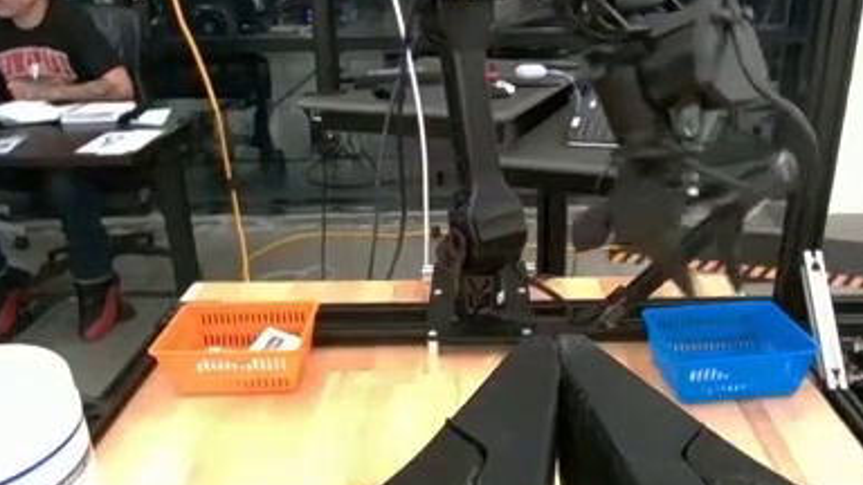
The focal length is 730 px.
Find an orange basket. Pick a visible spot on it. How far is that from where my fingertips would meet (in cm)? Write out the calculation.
Where the fingertips would meet: pixel (556, 368), depth: about 11.0 cm
Orange basket: pixel (201, 353), depth: about 73.2 cm
Ahead = object depth - fingertip depth = 73.2 - 11.0 = 62.2 cm
Right of the fingertips: about -30.1 cm
Down from the fingertips: about 9.5 cm
Distance = sqrt(ahead^2 + right^2 + down^2) = sqrt(62.2^2 + (-30.1)^2 + 9.5^2) = 69.8 cm
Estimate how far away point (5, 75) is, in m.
2.217
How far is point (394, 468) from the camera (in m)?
0.630
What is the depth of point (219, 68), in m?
3.302
